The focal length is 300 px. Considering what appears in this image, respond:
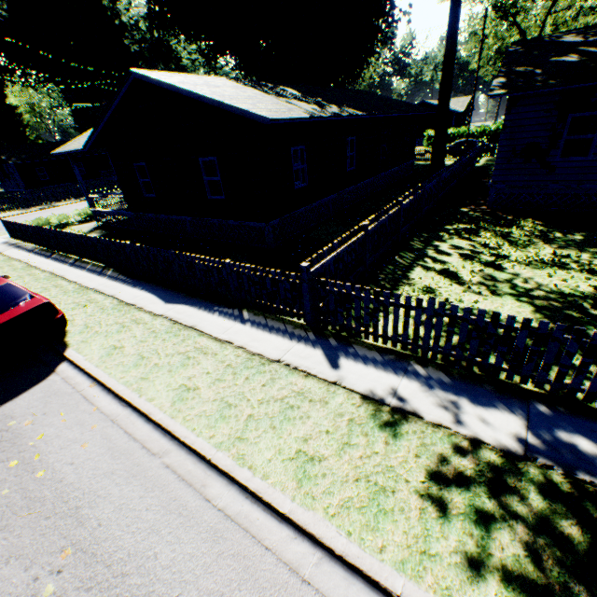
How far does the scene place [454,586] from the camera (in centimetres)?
284

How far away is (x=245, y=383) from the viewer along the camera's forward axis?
18.0 ft

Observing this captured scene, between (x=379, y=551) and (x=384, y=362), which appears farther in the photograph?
(x=384, y=362)

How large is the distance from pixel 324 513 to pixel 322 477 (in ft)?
1.38

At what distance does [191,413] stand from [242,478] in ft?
5.06

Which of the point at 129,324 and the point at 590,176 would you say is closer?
the point at 129,324

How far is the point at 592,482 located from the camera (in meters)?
3.49

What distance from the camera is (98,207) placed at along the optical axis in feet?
63.0

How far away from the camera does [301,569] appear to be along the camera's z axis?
124 inches

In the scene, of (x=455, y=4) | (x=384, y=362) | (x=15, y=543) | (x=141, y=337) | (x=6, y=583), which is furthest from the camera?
(x=455, y=4)

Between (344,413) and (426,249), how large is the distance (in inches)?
306

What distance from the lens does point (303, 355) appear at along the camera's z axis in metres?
6.00

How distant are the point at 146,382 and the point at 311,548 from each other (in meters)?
4.09

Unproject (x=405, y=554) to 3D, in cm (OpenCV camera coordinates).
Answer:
(110, 264, 308)

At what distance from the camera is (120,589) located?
316cm

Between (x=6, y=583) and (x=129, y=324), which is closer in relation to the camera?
(x=6, y=583)

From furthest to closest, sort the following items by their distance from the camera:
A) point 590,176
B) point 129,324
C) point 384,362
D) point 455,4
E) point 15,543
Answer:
point 455,4 → point 590,176 → point 129,324 → point 384,362 → point 15,543

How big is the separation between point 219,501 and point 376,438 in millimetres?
2245

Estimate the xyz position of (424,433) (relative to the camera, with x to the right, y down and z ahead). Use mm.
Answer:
(1798, 1917, 4246)

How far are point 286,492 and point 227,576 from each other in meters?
0.99

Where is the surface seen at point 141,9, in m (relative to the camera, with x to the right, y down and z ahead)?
(-16.29, -29.92, 30.94)

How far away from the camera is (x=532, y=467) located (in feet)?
12.1

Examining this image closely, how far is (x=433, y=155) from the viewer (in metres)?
21.0
